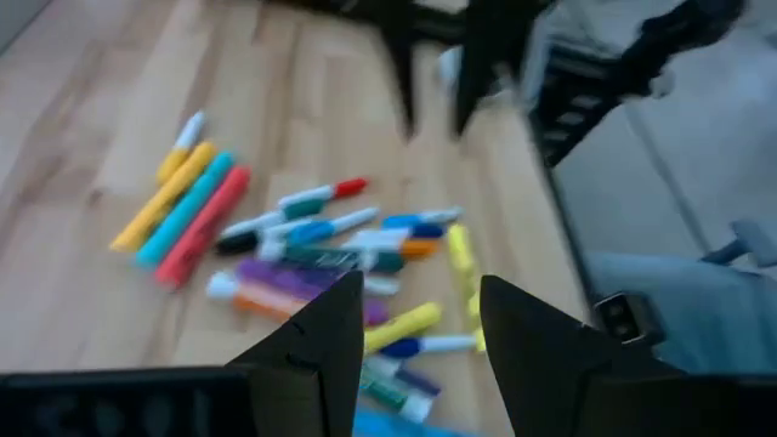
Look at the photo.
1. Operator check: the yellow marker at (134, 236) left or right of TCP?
Left
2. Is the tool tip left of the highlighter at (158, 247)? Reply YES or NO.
NO
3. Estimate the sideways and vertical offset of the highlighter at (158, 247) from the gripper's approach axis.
17.9 cm left, 5.8 cm down
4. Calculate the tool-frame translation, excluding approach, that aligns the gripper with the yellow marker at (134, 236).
19.6 cm left, 5.0 cm down
